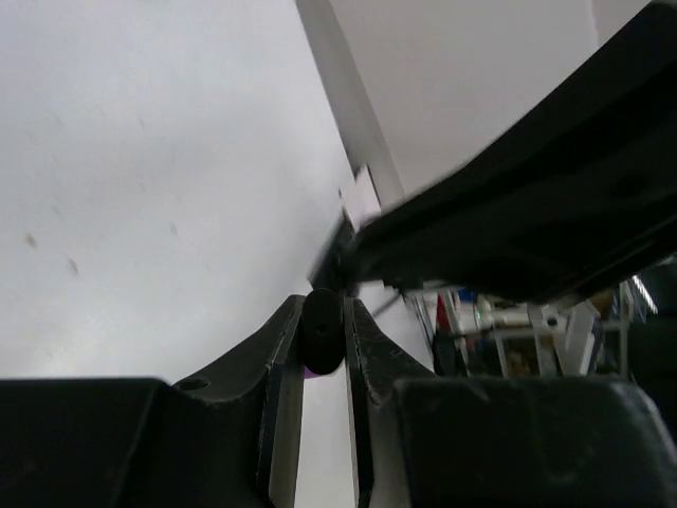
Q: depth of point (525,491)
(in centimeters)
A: It's about 3.0 centimeters away.
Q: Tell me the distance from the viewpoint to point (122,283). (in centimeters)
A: The camera is 27.4 centimeters from point (122,283).
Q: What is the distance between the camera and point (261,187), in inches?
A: Around 18.2 inches.
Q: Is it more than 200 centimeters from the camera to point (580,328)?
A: Nope
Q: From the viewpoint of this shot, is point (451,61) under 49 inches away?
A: Yep
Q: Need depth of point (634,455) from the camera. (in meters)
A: 0.031 meters, roughly.
